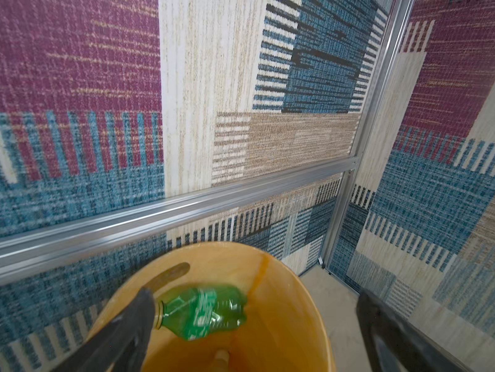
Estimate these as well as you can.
(1) Is 'go right' good advice for getting the gripper to the green bottle at pixel column 195, row 312, judging by the camera view?
A. no
B. yes
Solution: A. no
(2) In the camera view, is neither 'the gripper is left of the green bottle at pixel column 195, row 312' nor 'the green bottle at pixel column 195, row 312 is right of the gripper' false?
A. yes
B. no
Solution: B. no
